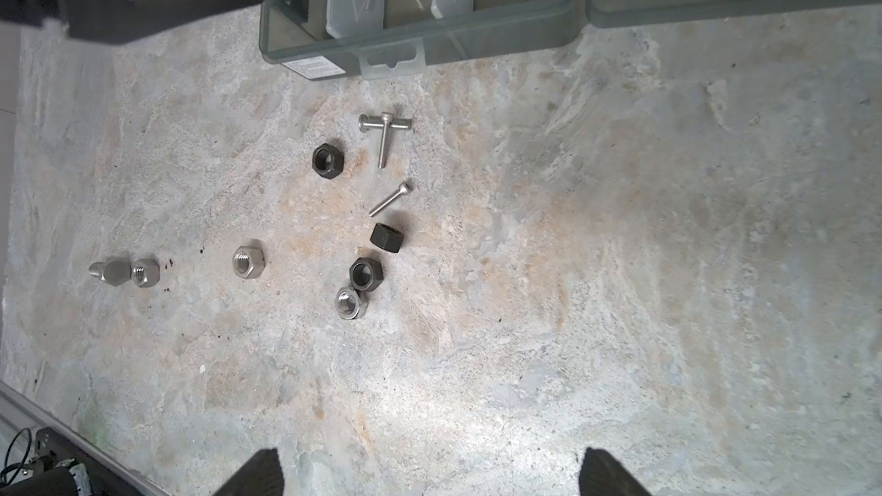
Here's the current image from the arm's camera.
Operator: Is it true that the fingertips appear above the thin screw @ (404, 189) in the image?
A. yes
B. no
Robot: B
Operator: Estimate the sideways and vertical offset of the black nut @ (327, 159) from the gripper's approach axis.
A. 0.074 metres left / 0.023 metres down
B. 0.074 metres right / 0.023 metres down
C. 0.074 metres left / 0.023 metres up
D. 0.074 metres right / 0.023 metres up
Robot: C
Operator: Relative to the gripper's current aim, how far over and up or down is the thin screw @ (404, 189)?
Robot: 0.014 metres left / 0.013 metres up
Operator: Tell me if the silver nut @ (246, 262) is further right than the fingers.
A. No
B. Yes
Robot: A
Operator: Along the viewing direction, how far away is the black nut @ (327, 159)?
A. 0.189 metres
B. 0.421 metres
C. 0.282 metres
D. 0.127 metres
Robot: C
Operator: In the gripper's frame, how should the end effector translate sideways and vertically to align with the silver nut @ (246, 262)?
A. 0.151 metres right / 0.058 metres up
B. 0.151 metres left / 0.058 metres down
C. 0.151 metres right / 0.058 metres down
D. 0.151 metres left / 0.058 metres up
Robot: B
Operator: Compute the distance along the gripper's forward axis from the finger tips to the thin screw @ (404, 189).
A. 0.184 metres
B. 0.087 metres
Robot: A
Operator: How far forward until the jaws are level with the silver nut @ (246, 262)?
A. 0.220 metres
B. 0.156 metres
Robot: A
